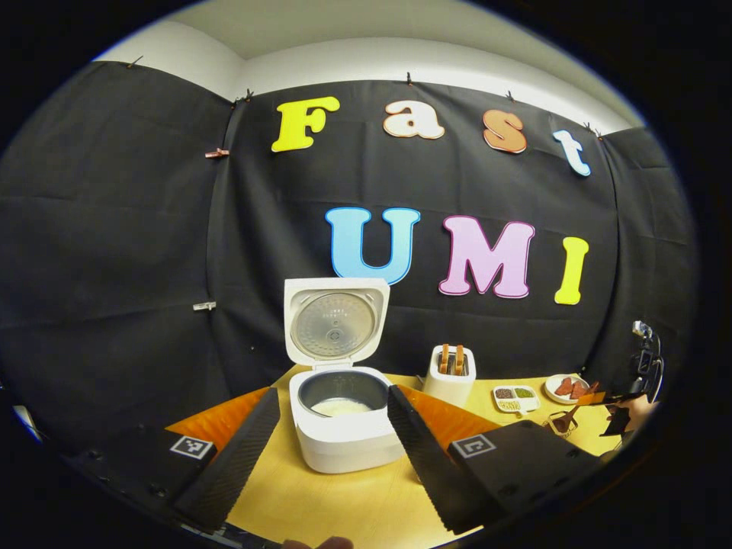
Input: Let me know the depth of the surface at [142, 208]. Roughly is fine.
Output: About 52 centimetres.
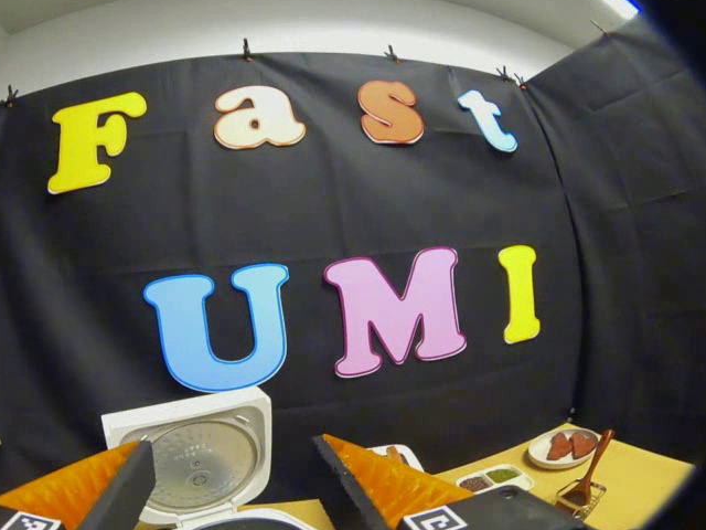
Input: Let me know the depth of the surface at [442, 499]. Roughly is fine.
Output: About 9 centimetres.
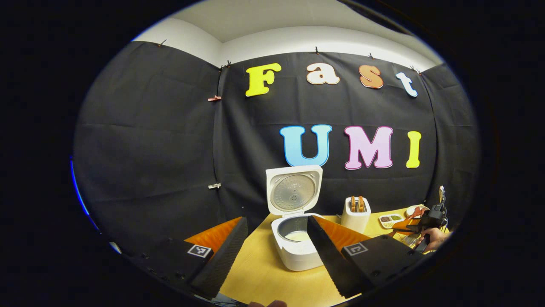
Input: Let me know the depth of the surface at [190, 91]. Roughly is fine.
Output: About 71 centimetres.
